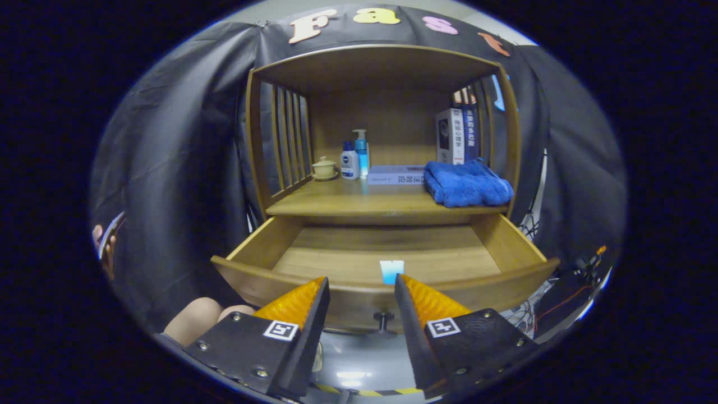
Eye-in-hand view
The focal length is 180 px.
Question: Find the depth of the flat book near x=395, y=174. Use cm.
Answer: 49.5 cm

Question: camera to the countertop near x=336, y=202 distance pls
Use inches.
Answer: 15.5 in

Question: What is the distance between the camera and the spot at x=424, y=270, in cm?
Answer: 33.8 cm

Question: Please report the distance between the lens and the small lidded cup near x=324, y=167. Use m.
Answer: 0.576 m

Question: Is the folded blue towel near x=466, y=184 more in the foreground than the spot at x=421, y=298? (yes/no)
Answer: no

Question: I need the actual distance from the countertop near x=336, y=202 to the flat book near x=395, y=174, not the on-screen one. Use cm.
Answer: 20.0 cm

